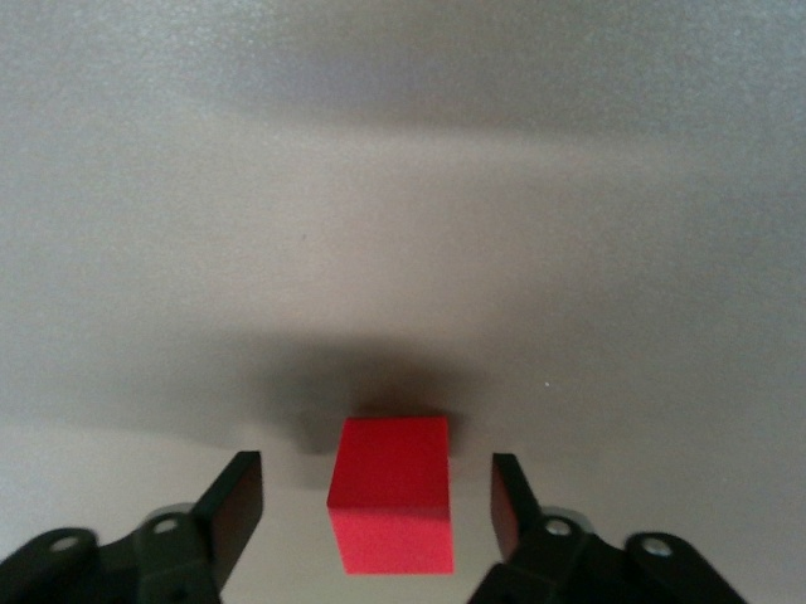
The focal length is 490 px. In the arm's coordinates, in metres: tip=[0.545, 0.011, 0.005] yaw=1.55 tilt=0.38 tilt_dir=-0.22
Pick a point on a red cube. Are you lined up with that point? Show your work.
Red cube: at (391, 493)
Going straight down, the gripper lands at: (376, 491)
Error right in the image ≈ 0.009 m
Error up in the image ≈ 0.023 m
Image right, in the arm's axes = (cos(yaw), sin(yaw)) = (cos(1.55), sin(1.55)) = (0.021, 1.000)
Image up, in the arm's axes = (-sin(yaw), cos(yaw)) = (-1.000, 0.021)
Move = error right × image right + error up × image up = 0.009 × (0.021, 1.000) + 0.023 × (-1.000, 0.021) = (-0.023, 0.009) m
Target = tip + move = (0.545, 0.011) + (-0.023, 0.009) = (0.522, 0.020) m
Distance to move = √((-0.023)² + 0.009²) = 0.025 m
Lined up (within 0.02 m)? 0.025 ≥ 0.02, so no
